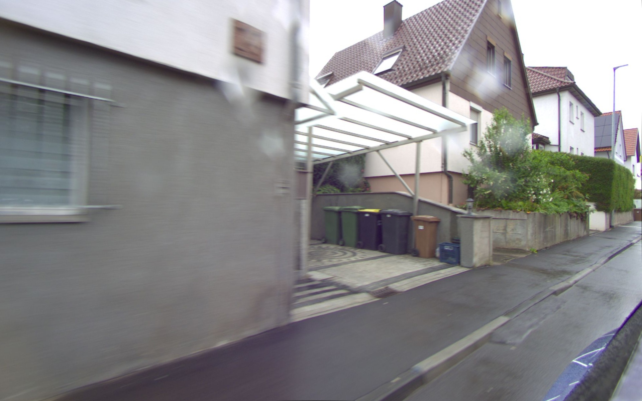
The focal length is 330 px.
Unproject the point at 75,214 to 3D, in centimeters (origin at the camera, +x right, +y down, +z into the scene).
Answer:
(-175, 12, 241)

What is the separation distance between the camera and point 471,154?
10.1 m

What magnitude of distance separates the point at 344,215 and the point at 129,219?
23.3 ft

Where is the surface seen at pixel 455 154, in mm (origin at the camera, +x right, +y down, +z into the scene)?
(4435, -1308, 10635)

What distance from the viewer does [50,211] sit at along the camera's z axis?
7.76ft

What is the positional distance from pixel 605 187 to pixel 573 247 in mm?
9989

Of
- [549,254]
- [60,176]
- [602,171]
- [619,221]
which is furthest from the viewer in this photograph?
[619,221]

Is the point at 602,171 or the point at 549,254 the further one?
the point at 602,171

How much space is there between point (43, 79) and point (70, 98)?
0.64ft

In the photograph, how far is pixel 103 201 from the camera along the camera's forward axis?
2.45m

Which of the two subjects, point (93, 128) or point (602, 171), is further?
point (602, 171)

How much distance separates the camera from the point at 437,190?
1078cm

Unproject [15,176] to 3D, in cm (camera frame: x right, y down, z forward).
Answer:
(-211, -14, 233)

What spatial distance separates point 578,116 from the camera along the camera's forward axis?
859 inches

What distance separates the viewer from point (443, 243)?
772 centimetres

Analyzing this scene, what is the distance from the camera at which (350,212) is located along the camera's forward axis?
360 inches

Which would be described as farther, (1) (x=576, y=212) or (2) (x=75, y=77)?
(1) (x=576, y=212)

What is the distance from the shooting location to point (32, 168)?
238cm

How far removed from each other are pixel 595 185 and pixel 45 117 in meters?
21.8

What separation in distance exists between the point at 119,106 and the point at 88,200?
0.72 metres

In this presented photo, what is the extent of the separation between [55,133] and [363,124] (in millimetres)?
5702

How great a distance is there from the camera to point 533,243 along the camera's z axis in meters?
9.07

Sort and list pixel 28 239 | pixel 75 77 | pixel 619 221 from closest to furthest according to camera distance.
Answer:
pixel 28 239, pixel 75 77, pixel 619 221
